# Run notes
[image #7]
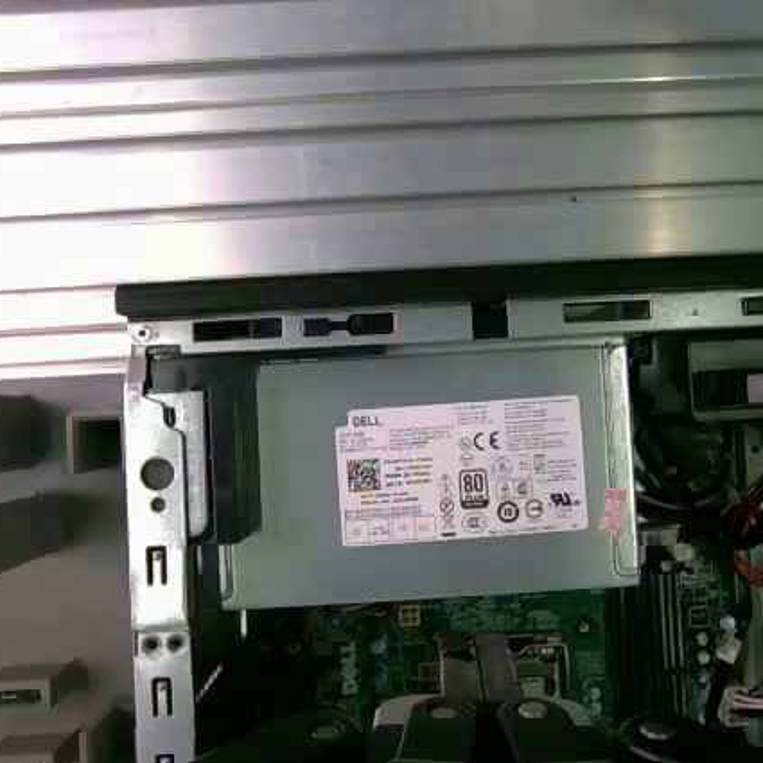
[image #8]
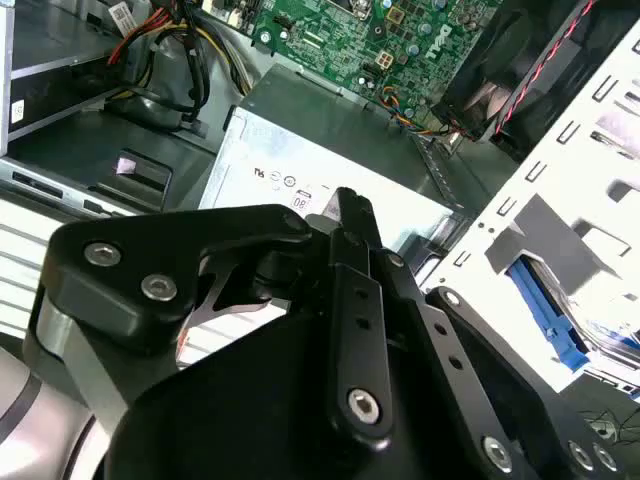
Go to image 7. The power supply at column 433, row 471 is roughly 76 millimeters across.
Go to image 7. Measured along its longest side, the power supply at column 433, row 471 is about 116 millimeters.
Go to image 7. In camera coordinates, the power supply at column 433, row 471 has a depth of 223 millimeters.
